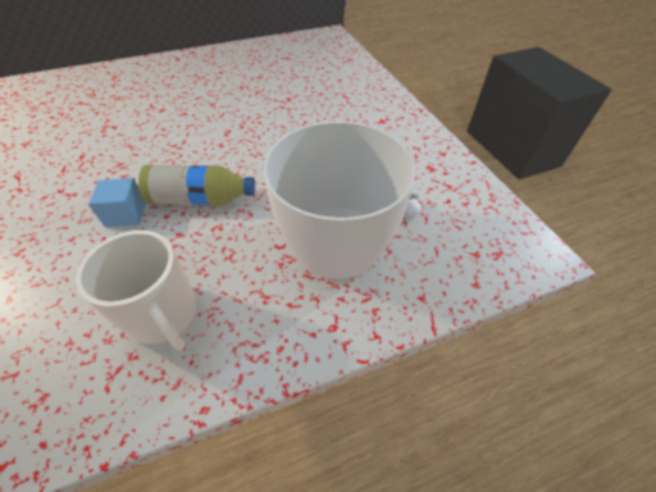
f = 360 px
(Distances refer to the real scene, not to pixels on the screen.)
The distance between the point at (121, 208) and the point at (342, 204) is 13.0 inches.
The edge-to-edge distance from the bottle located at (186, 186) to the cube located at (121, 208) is 0.4 inches.
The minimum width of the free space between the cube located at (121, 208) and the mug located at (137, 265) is 4.7 inches.
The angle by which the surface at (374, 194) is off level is 78°.
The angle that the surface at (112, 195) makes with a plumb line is 89°.
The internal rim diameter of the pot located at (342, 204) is 6.7 inches.
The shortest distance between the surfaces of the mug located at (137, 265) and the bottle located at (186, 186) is 5.1 inches.
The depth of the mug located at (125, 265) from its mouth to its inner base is 3.9 inches.
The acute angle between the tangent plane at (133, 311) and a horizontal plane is 89°.
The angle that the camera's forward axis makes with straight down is 38°.
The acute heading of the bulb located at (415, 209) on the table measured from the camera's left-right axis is 79°.
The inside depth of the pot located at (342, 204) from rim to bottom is 5.4 inches.
